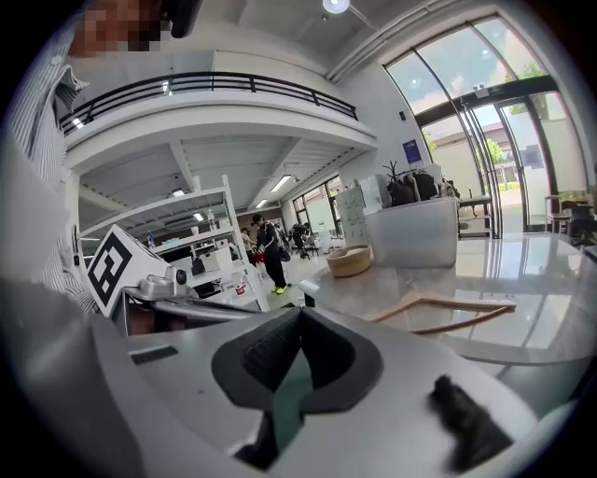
Pick the nearer of the point at (184, 261) and the point at (285, 296).
the point at (184, 261)
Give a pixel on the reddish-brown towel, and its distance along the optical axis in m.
I don't see a reddish-brown towel.
For this image, determine the depth of the basket.
0.56 m
